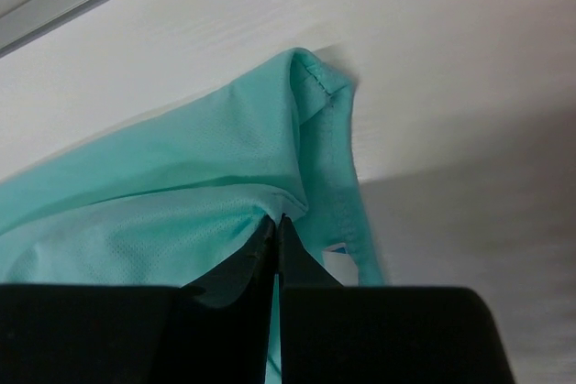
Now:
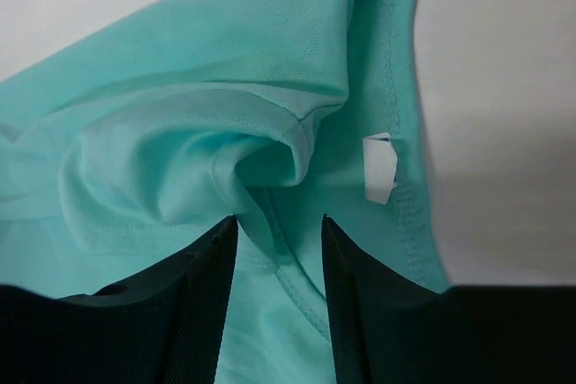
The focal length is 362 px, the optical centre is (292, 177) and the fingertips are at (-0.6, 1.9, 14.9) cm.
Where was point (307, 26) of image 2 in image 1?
[262, 153]
